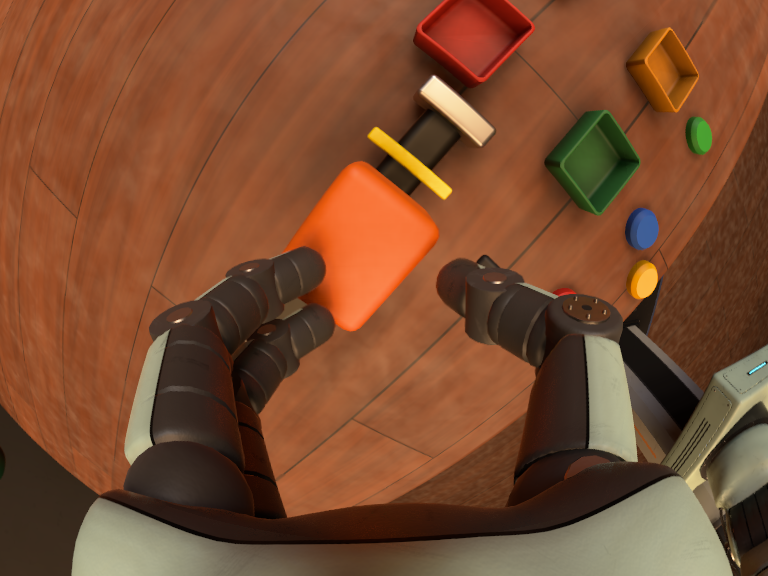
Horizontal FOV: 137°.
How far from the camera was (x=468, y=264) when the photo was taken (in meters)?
0.14

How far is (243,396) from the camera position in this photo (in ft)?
0.34

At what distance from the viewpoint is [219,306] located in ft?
0.32

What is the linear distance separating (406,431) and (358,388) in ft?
0.29

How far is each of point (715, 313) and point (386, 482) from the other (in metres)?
2.25

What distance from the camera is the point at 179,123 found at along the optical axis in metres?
0.21

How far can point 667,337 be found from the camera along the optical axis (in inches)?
51.04

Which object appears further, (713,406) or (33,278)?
(713,406)

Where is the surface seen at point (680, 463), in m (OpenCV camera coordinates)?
(0.537, 0.318, 0.342)

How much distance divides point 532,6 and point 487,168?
0.505 ft

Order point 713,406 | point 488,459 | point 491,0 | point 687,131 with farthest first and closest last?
point 488,459 → point 713,406 → point 687,131 → point 491,0

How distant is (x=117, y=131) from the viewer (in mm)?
204

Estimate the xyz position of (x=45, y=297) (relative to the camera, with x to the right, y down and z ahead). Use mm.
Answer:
(-479, 13, 274)

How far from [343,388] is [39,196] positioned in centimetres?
44.8

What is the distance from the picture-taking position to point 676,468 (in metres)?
0.35

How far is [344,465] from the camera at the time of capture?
380 mm

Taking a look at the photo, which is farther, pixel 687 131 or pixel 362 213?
pixel 687 131

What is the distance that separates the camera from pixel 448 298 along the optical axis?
13.9cm

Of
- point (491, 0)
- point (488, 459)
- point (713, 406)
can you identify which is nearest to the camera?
point (491, 0)

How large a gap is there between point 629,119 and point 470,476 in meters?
1.99

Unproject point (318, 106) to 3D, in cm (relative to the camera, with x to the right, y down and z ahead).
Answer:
(-4.9, -13.6, 21.1)

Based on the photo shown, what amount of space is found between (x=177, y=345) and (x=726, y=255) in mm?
2277

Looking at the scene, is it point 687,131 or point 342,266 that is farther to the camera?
point 687,131
